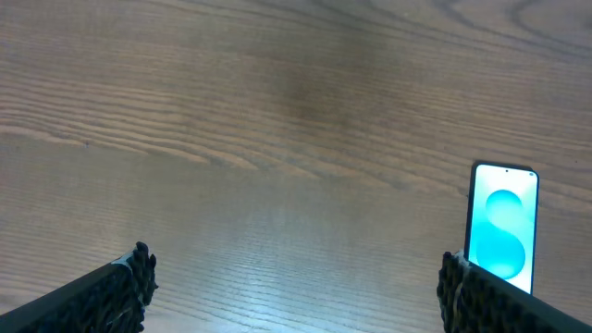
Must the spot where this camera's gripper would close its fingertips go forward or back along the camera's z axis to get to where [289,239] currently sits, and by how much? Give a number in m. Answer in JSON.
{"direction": "forward", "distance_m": 0.257}

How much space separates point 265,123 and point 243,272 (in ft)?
0.586

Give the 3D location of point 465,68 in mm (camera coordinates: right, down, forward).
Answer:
(211, -123, 376)

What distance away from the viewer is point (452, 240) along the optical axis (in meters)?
0.350

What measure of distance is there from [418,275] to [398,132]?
0.169 metres

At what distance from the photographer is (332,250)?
350 mm

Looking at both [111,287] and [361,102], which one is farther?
[361,102]

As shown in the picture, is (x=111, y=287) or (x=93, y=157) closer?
(x=111, y=287)

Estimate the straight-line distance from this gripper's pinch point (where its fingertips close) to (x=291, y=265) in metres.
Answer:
0.266

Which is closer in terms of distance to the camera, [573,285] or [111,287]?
[111,287]

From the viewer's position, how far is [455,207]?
35.5 centimetres

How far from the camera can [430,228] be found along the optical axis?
352 mm

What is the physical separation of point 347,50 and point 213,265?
1.015 feet

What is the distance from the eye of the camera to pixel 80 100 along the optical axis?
0.376 metres

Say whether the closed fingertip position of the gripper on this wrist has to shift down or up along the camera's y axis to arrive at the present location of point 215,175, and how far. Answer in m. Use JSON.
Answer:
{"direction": "up", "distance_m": 0.023}

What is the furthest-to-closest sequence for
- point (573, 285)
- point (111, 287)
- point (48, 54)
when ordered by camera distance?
point (48, 54) > point (573, 285) > point (111, 287)

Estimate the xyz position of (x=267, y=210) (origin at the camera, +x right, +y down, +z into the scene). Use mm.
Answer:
(-36, 52, 356)

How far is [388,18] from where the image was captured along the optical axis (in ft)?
1.266

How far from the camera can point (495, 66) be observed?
0.377 meters

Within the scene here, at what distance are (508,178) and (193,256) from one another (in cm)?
37.9

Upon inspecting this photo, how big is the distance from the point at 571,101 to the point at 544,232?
6.60 inches

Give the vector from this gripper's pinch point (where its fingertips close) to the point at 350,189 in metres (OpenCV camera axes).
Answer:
(0.062, -0.007, 0.264)

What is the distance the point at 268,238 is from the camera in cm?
35.2

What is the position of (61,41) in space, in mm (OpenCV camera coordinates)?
(-308, -163, 386)

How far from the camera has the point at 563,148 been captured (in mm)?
362

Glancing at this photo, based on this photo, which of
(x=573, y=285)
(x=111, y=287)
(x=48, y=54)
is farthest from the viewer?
(x=48, y=54)

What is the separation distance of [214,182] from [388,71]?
0.255 meters
